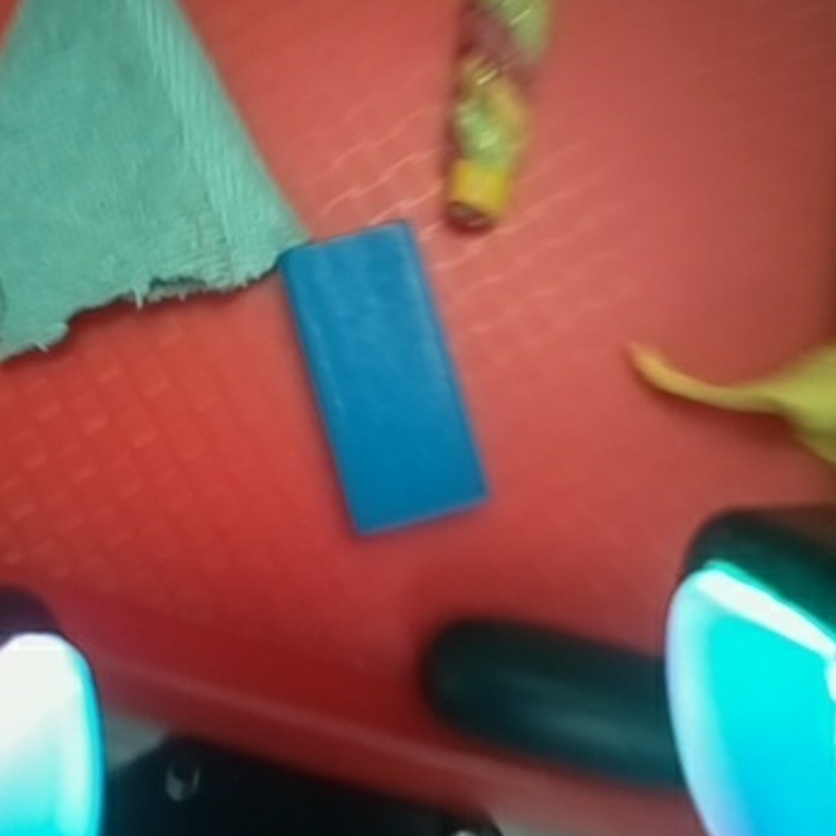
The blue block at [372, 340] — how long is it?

That's around 6.0 cm.

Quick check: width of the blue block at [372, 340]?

Best guess: 2.8 cm.

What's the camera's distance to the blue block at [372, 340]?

I'd estimate 16.5 cm.

